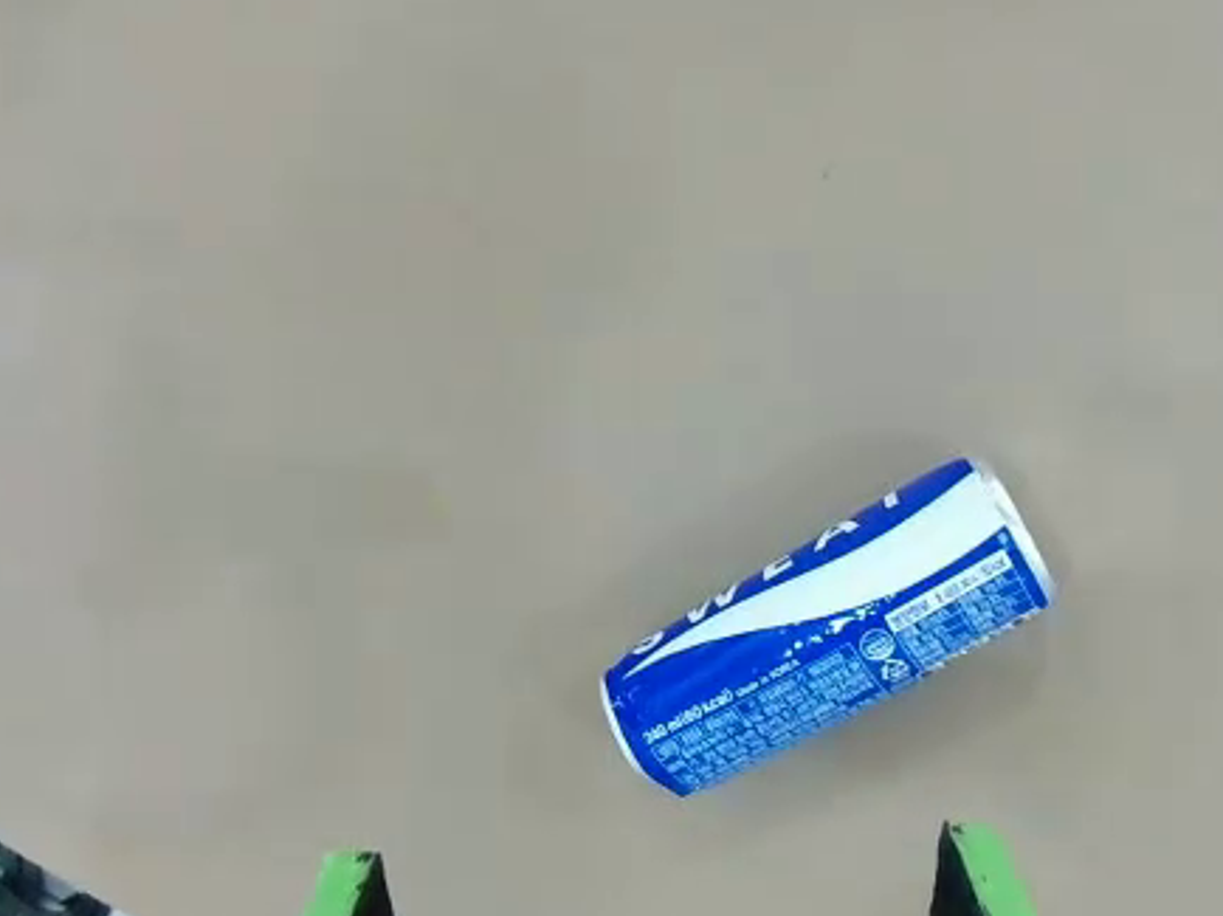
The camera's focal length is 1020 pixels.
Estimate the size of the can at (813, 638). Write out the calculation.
Actual size ≈ 12.8 cm
Opposite edges: (621, 748), (1022, 519)
Size in the image = √((1022 - 621)² + (748 - 519)²) = 462 px
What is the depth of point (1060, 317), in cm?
27.3
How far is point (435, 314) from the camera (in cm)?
33.7
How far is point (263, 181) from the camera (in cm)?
35.5
